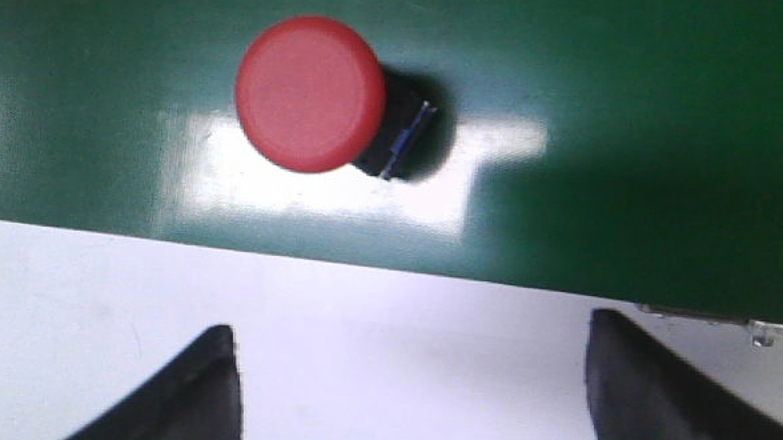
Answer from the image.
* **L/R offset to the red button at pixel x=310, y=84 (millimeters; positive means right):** -26
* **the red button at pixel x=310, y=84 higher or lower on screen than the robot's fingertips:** higher
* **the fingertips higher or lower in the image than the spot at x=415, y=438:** higher
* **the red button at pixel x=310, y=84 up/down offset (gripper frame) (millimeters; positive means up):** +39
